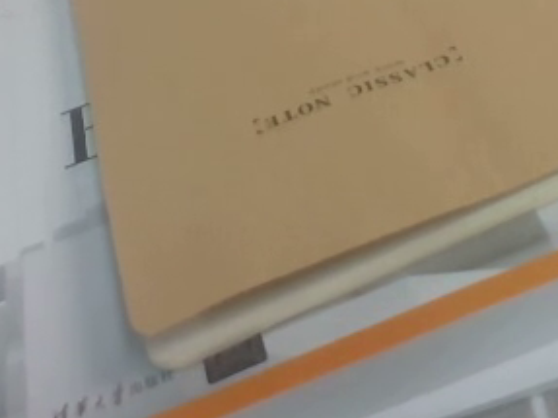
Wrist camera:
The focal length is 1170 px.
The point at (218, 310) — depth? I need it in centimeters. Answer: 28.3 cm
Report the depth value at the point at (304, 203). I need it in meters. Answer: 0.295 m
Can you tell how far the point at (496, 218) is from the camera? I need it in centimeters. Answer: 27.5 cm
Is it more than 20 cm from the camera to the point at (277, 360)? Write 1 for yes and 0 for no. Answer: 1
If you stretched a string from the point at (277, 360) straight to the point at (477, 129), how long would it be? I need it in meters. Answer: 0.075 m
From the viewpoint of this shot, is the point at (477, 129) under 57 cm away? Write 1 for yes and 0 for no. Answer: 1
